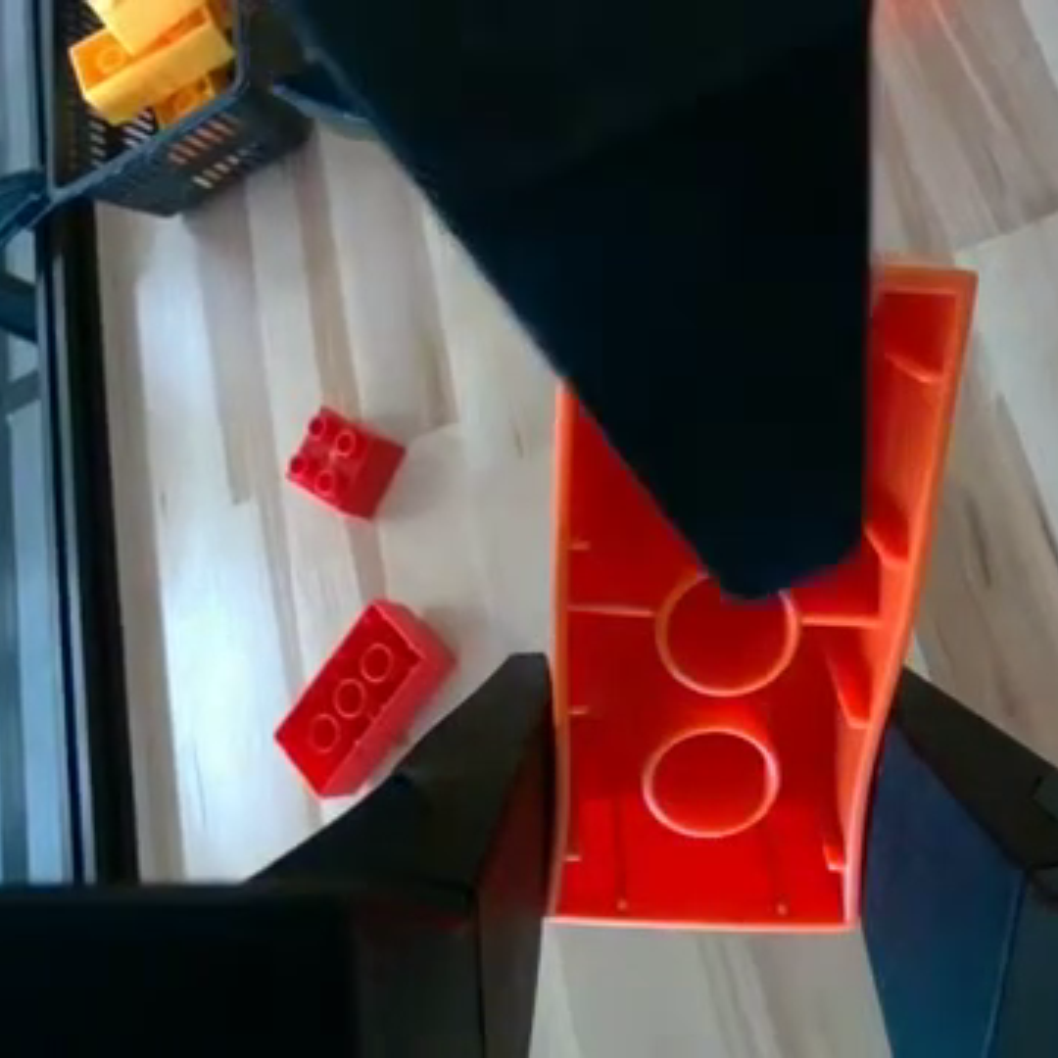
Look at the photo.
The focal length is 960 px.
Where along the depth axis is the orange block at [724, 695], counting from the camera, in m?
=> About 0.091 m
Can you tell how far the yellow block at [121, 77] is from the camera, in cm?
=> About 40.5 cm
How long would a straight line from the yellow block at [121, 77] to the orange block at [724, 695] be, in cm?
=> About 43.9 cm
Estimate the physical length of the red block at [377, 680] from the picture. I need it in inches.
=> About 2.7 in
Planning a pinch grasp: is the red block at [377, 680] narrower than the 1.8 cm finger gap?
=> No
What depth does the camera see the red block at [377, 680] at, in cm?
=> About 32.5 cm
